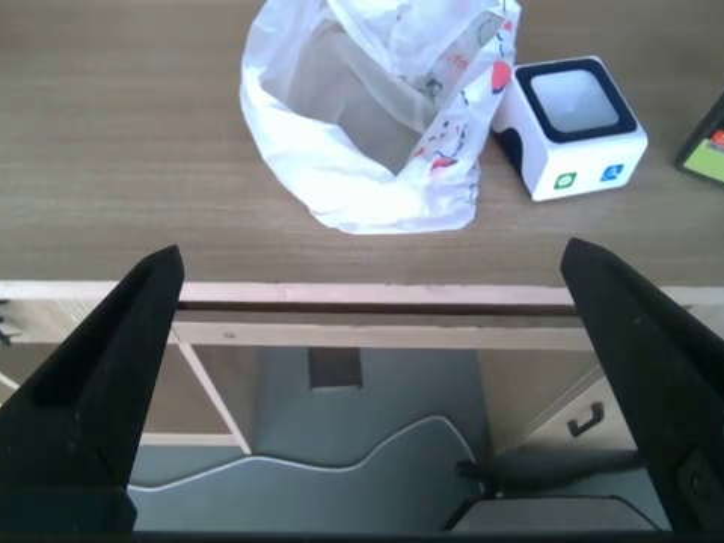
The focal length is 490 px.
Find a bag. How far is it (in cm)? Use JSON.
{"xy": [376, 76], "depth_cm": 52.4}
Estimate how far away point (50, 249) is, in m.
0.409
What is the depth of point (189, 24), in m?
0.597
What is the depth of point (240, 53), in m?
0.563
